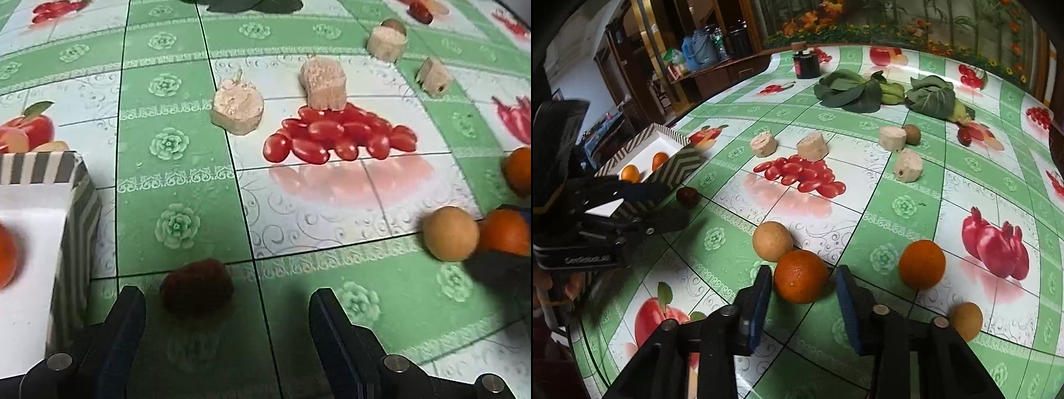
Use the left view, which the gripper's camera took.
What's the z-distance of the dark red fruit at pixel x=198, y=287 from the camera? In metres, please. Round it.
Maybe 0.13 metres.

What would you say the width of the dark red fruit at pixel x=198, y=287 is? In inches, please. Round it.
1 inch

